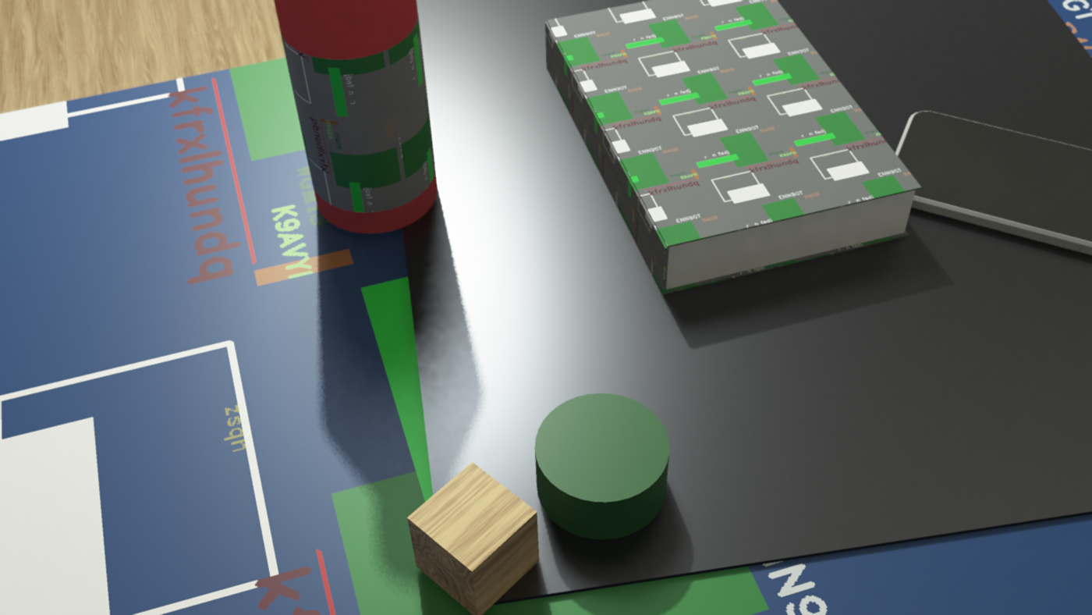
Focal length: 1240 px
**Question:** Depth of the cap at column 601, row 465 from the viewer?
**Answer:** 20.1 inches

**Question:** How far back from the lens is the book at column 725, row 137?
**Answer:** 25.3 inches

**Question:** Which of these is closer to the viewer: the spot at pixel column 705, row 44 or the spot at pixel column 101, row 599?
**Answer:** The spot at pixel column 101, row 599

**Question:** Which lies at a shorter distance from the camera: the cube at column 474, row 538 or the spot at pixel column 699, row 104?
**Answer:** The cube at column 474, row 538

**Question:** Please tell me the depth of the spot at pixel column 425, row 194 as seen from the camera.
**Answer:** 25.6 inches

